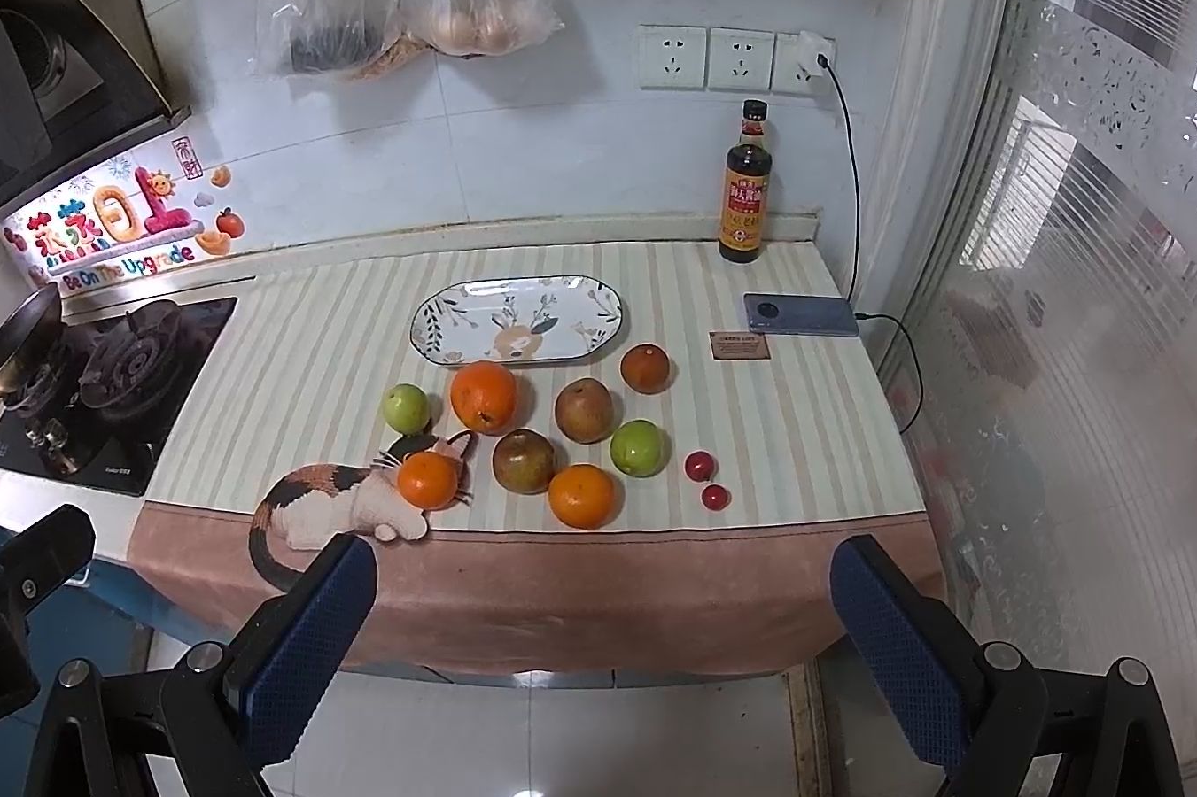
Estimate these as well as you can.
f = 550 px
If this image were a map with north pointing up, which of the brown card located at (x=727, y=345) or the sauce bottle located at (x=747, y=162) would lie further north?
The sauce bottle.

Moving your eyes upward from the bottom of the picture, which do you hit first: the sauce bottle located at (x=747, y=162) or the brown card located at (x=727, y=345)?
The brown card.

